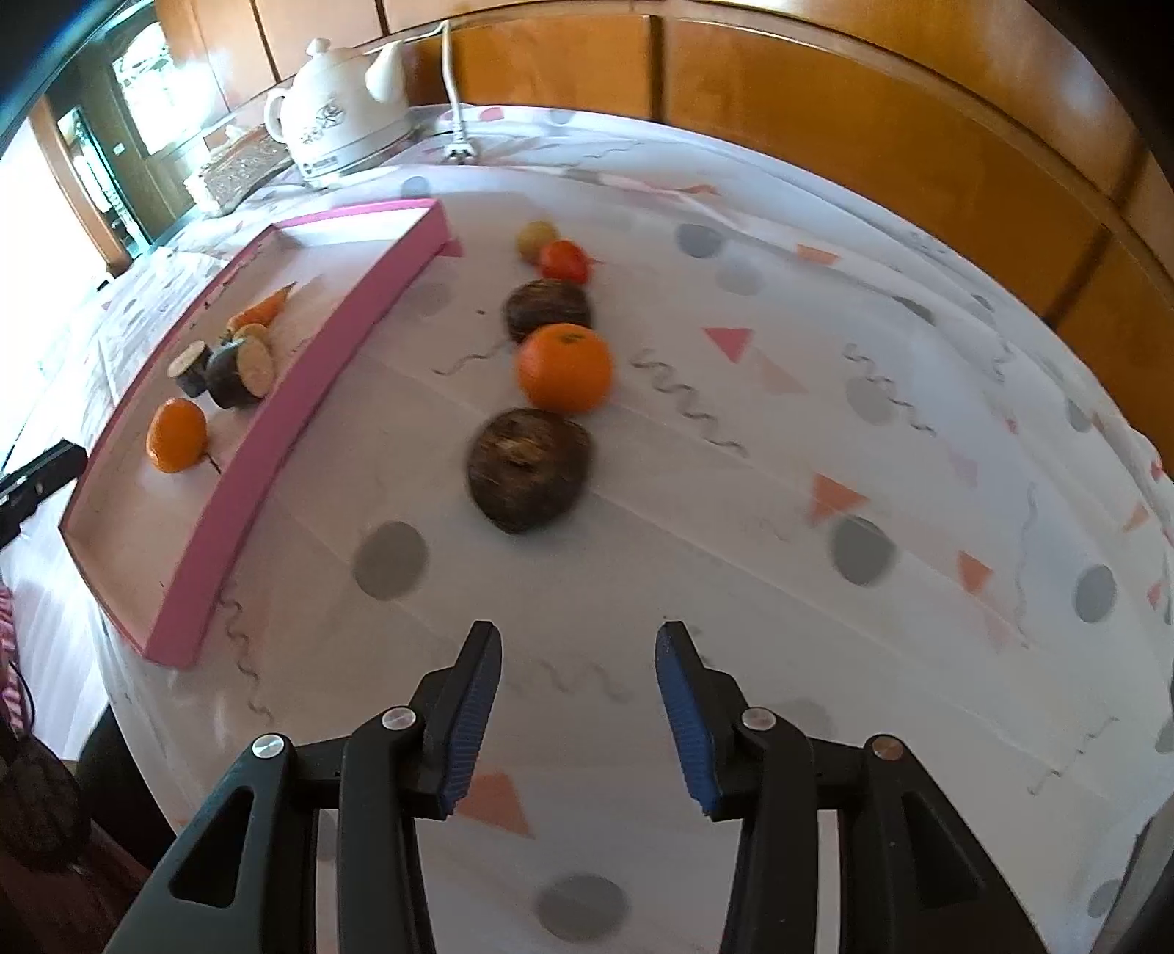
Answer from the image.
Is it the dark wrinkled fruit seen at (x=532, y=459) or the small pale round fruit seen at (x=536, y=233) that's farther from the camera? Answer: The small pale round fruit lies farther out.
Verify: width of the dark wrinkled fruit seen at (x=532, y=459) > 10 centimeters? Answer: no
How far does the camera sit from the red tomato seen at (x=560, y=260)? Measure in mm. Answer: Somewhere near 206 millimeters.
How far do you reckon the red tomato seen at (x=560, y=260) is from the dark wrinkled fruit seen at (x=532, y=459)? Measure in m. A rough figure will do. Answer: ~0.12 meters
